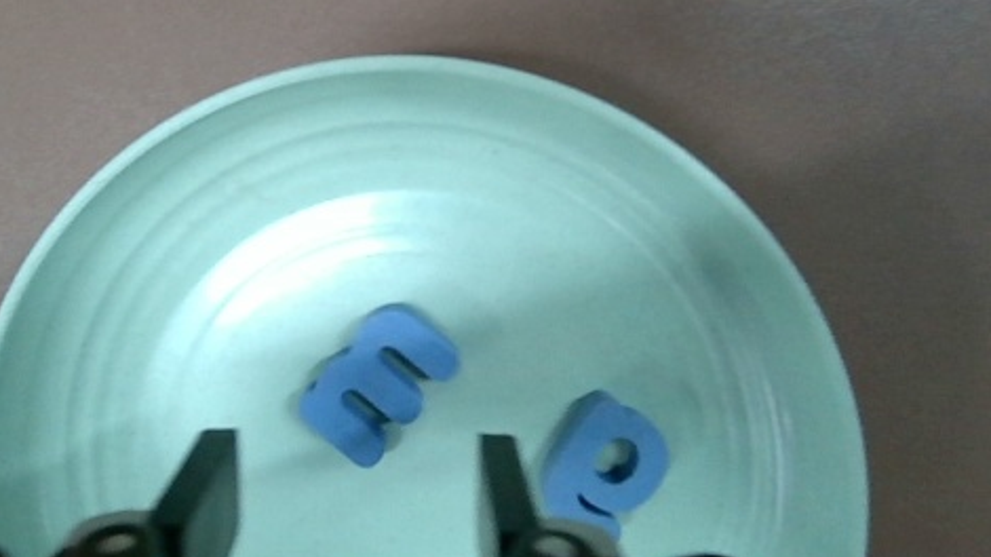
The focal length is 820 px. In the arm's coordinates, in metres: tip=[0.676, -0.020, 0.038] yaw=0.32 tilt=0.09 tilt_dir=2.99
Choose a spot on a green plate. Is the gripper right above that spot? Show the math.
Green plate: at (477, 193)
Where the gripper would land: (374, 444)
Error right in the picture ≈ 0.025 m
Error up in the picture ≈ 0.060 m
Picture right, in the arm's axes = (cos(yaw), sin(yaw)) = (cos(0.32), sin(0.32)) = (0.949, 0.315)
Picture up, in the arm's axes = (-sin(yaw), cos(yaw)) = (-0.315, 0.949)
Move = error right × picture right + error up × picture up = 0.025 × (0.949, 0.315) + 0.060 × (-0.315, 0.949) = (0.005, 0.065) m
New position = tip + move = (0.676, -0.020) + (0.005, 0.065) = (0.681, 0.045) m
Distance to move = √(0.005² + 0.065²) = 0.065 m
Lined up (within 0.02 m)? 0.065 ≥ 0.02, so no
